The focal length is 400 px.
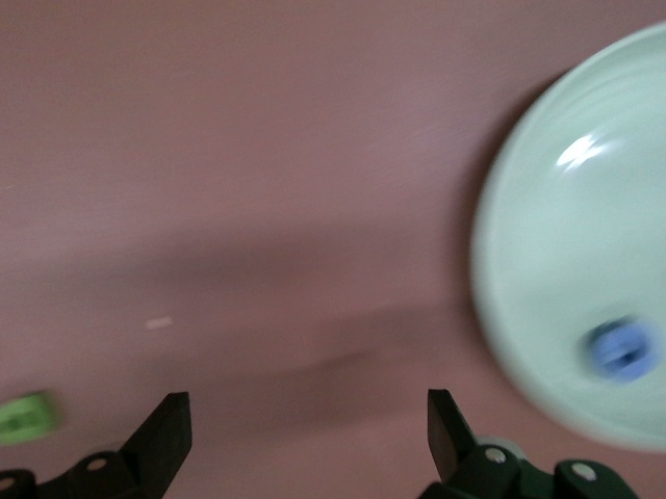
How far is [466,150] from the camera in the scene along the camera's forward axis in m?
0.202

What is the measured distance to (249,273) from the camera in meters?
0.213

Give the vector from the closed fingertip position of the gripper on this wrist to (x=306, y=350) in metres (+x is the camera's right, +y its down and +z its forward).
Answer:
(-0.005, -0.006, 0.054)

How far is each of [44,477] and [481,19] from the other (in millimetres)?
344

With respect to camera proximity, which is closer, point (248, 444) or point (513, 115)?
point (513, 115)

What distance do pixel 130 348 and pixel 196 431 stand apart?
5.9 cm

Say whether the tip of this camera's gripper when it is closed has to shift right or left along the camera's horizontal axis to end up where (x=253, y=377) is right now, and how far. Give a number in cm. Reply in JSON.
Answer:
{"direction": "left", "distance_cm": 3.4}

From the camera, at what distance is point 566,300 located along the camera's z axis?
0.676ft

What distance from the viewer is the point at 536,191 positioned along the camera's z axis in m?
0.200

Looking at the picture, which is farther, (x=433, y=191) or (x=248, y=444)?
(x=248, y=444)

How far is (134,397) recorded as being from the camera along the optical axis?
22.3cm

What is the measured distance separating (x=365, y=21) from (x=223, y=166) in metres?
0.101

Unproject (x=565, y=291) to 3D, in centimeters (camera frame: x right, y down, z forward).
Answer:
(11.8, 2.1, 20.6)

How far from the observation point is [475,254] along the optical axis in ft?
0.682

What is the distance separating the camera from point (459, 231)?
0.207 meters

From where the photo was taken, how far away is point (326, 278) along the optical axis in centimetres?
21.2

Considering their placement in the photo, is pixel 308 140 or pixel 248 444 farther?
pixel 248 444

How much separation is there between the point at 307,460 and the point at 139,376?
0.343ft

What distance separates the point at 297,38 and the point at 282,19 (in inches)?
0.47

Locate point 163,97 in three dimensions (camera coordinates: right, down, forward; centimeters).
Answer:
(-8.7, -7.8, 20.3)

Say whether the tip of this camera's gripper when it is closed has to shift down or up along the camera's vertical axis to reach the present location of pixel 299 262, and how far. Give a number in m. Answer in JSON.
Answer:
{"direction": "up", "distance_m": 0.054}

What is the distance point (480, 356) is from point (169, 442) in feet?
0.514

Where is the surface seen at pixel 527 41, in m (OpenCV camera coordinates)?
(0.094, -0.103, 0.195)

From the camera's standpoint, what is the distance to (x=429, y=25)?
7.71 inches

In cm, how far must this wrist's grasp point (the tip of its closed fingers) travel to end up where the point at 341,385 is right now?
5.9
